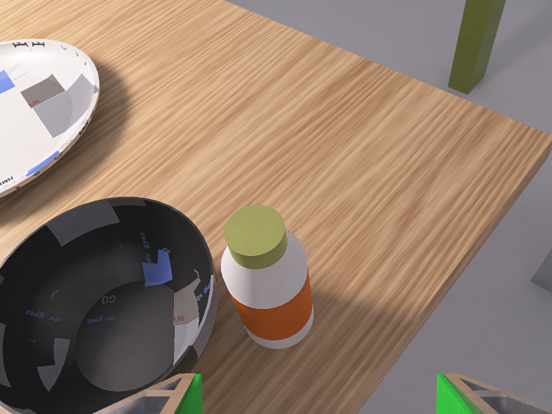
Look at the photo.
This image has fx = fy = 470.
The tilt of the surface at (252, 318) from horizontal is 90 deg.
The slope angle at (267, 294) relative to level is 63 deg.
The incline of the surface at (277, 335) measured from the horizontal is 90 deg.
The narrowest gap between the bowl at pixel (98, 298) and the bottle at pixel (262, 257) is 0.006 meters.
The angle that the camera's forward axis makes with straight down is 37 deg.
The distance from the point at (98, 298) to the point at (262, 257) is 0.162 meters.
